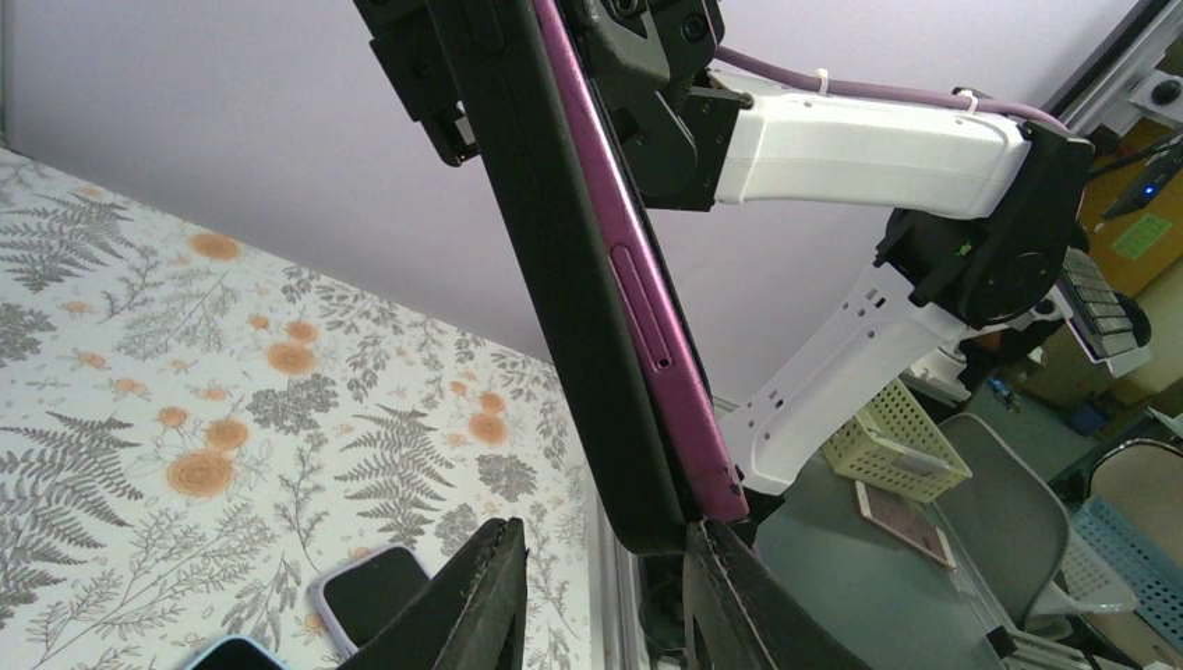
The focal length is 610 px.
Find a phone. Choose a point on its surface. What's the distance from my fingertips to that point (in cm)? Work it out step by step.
Where the fingertips would meet: at (605, 551), depth ≈ 9.5 cm
Phone: at (363, 592), depth ≈ 41.1 cm
Ahead = object depth - fingertip depth = 41.1 - 9.5 = 31.6 cm
Right of the fingertips ≈ -16.0 cm
Down from the fingertips ≈ 14.3 cm
Distance = √(ahead² + right² + down²) = √(31.6² + (-16.0)² + 14.3²) = 38.2 cm
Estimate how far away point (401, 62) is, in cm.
18.1
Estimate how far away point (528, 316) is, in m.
0.791
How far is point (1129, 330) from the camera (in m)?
0.800
